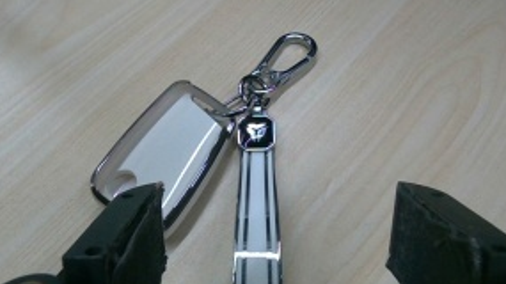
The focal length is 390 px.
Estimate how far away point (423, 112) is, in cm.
18.2
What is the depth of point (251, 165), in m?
0.163
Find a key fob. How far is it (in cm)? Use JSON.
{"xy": [166, 151], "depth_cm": 16.0}
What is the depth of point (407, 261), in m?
0.094
